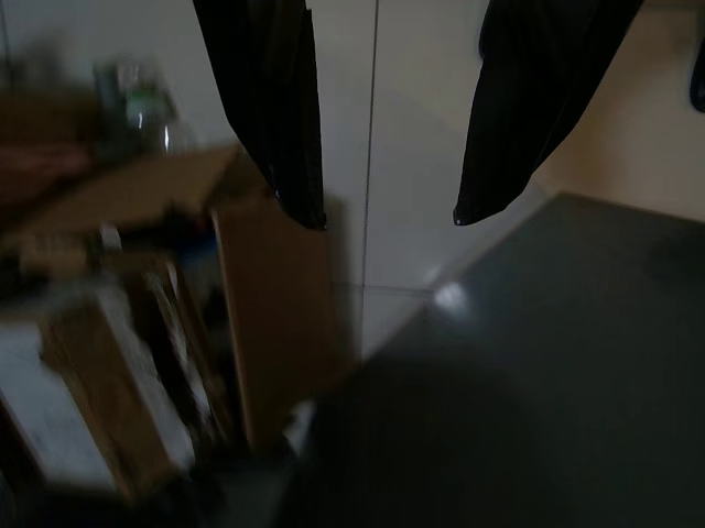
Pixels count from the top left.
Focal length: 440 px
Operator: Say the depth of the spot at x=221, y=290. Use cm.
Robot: 47.5cm.
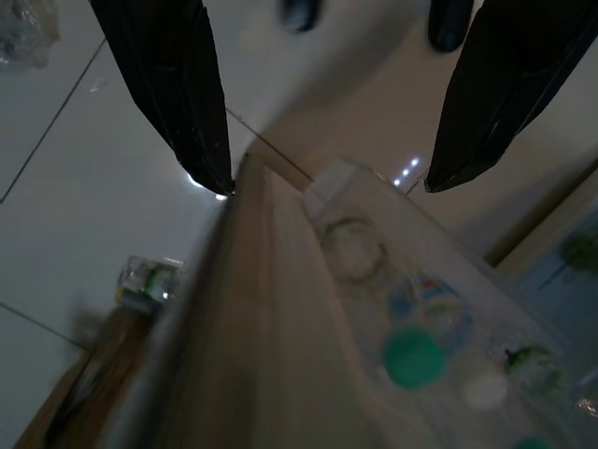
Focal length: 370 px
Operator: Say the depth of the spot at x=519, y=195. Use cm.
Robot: 79.3cm.
